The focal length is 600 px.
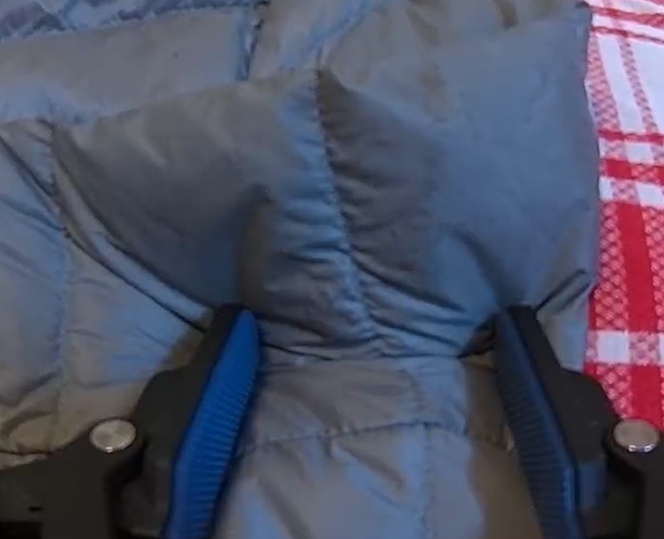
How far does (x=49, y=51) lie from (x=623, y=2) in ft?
0.578

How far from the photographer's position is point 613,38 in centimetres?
15.6

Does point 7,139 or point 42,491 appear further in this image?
point 7,139

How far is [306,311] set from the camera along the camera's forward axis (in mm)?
106

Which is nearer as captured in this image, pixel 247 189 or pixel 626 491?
pixel 626 491

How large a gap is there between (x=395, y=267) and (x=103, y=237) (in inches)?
2.25

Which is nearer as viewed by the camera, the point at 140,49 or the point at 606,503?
the point at 606,503

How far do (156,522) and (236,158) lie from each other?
0.061m

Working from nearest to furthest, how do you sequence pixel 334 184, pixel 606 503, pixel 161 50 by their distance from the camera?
1. pixel 606 503
2. pixel 334 184
3. pixel 161 50

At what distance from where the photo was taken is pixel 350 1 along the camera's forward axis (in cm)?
13.5

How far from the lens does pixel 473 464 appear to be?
92 millimetres

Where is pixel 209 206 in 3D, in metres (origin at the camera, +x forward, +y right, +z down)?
(0.104, -0.022, -0.011)

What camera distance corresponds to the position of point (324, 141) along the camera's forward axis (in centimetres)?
9.9

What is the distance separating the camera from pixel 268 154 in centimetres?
10.0

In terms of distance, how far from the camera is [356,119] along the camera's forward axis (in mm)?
97

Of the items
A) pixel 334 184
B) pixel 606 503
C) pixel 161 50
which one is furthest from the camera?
pixel 161 50

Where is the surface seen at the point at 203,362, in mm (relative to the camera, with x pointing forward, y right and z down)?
(94, -21, 15)

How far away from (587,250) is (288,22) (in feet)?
0.280

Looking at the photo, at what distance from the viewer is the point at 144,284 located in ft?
0.368

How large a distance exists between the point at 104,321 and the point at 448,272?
0.215 ft

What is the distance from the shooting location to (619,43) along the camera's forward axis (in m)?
0.154

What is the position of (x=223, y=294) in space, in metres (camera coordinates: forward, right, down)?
(0.111, -0.020, 0.005)

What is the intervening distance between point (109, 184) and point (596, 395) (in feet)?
0.307
